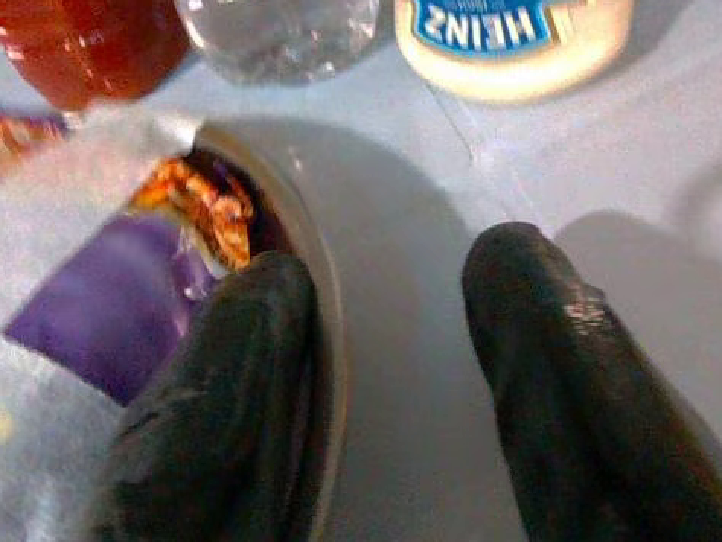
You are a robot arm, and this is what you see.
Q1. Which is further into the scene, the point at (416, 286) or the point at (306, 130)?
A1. The point at (306, 130)

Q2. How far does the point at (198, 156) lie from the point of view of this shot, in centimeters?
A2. 13.2 cm

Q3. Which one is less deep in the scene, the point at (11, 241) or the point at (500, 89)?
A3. The point at (11, 241)

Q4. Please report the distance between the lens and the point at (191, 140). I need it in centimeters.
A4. 13.3 cm

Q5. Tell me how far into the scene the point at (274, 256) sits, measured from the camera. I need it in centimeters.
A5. 10.1 cm

